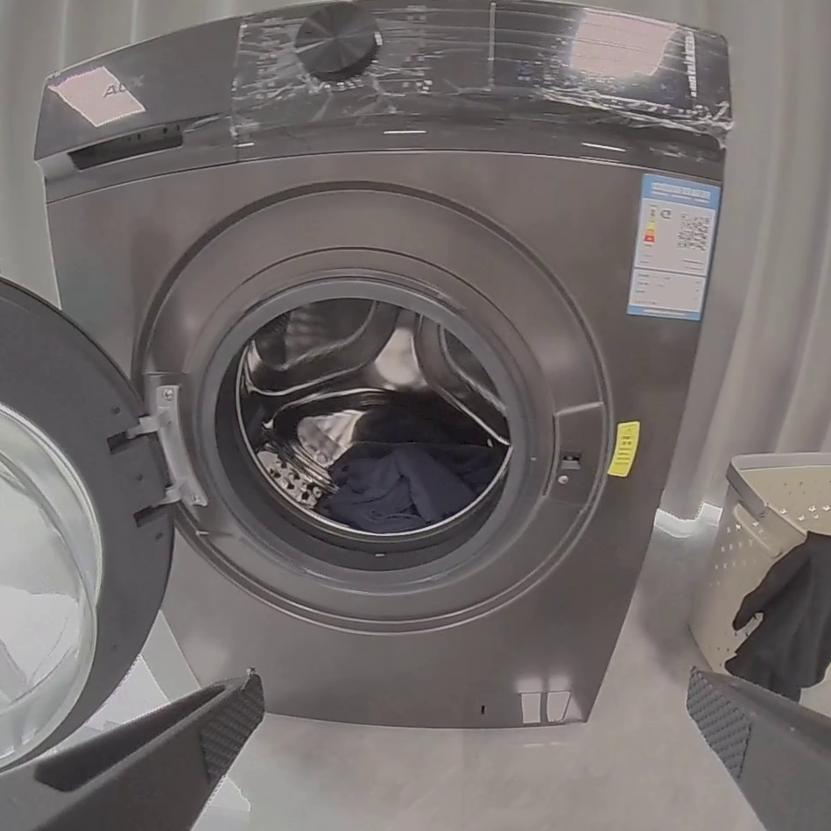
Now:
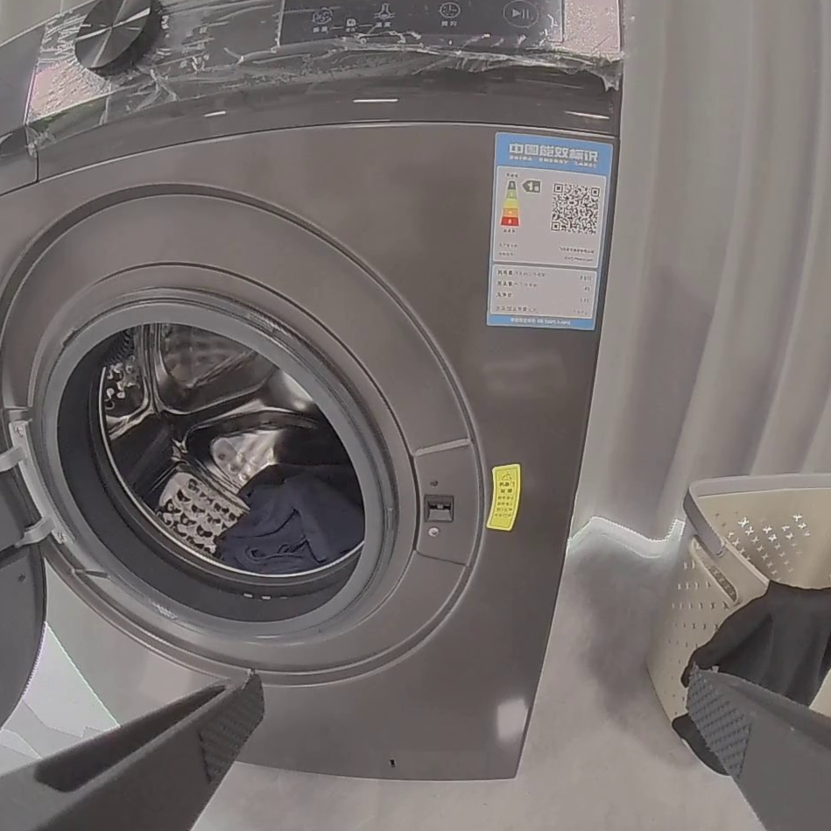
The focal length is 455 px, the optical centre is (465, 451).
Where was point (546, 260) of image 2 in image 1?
[672, 268]
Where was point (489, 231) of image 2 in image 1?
[634, 244]
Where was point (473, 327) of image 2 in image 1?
[616, 313]
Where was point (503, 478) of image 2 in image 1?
[626, 432]
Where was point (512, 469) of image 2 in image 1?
[634, 425]
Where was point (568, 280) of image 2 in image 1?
[685, 283]
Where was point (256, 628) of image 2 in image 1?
[385, 577]
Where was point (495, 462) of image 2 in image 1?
[621, 420]
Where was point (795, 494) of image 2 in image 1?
[818, 470]
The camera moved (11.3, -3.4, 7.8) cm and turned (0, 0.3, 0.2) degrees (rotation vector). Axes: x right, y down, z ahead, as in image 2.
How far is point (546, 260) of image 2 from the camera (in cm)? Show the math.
In image 1: (672, 268)
Lens distortion: too large to triangulate
Depth by eye ≈ 24.8 cm
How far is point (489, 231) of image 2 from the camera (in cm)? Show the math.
In image 1: (634, 244)
Lens distortion: too large to triangulate
Depth by eye ≈ 24.0 cm
